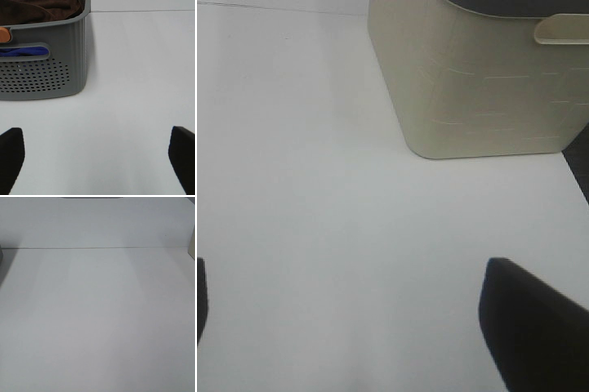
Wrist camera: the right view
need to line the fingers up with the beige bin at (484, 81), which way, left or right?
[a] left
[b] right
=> b
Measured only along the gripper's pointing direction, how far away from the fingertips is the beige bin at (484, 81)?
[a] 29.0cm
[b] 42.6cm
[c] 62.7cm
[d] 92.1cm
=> a
